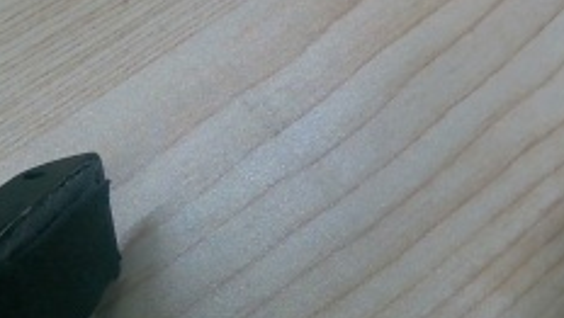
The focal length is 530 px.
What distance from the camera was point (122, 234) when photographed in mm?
103

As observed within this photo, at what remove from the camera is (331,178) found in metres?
0.103

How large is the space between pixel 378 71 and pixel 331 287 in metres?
0.047

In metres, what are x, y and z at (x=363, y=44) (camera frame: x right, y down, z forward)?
(0.018, -0.025, 0.115)

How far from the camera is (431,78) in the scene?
0.362 ft

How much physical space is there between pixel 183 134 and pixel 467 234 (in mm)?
60

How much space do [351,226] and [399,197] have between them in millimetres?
11

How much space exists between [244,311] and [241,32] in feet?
0.199

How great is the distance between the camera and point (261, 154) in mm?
107

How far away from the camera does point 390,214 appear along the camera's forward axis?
9.9 cm

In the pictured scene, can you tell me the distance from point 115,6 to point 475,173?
0.088 m

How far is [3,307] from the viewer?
0.062 meters

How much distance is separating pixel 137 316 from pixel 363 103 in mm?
60

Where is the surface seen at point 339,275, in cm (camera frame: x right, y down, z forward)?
(1.1, 2.1, 9.5)

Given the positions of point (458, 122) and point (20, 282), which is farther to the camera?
point (458, 122)

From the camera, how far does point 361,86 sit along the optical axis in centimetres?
11.1

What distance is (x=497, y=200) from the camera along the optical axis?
0.322 ft

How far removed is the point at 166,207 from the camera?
0.104 meters

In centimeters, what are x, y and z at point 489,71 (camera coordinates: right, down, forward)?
(4.4, -1.9, 11.0)

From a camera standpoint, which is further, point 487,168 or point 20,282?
point 487,168
